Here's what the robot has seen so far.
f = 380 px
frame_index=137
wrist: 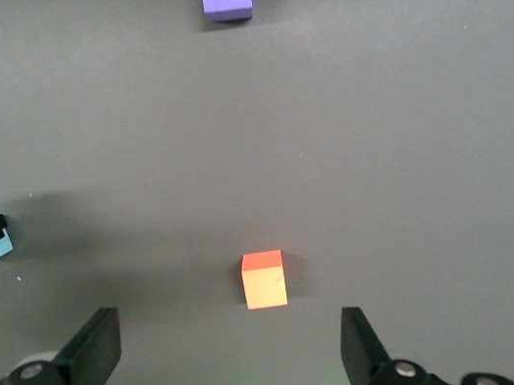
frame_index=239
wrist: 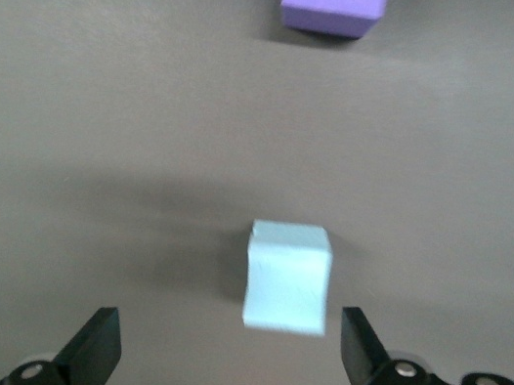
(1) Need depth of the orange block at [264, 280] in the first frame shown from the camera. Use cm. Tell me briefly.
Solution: I'd say 55.6 centimetres.
